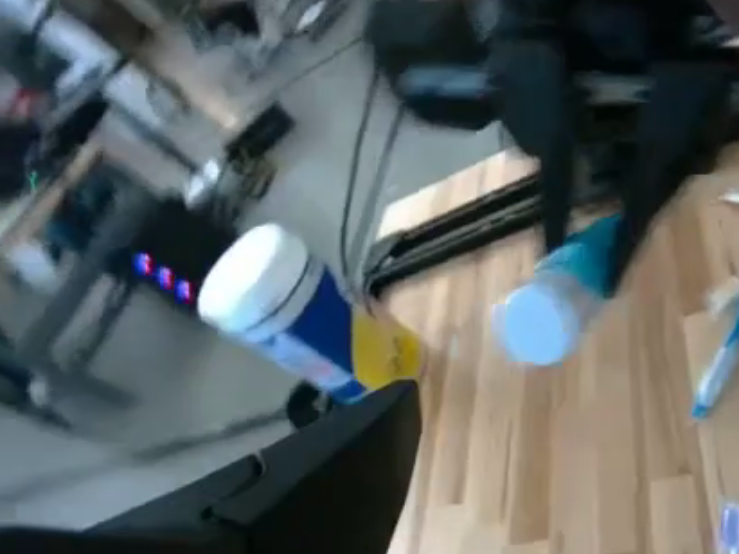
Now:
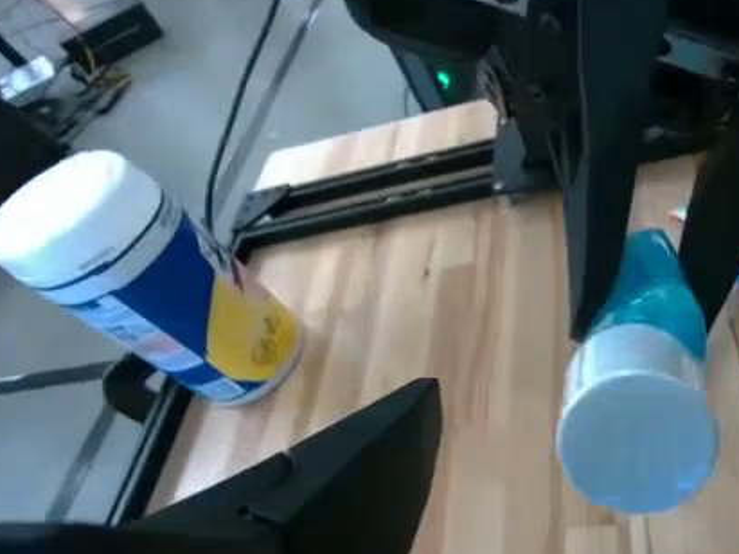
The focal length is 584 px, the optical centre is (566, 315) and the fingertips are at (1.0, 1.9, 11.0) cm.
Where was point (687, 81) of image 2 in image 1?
[629, 105]
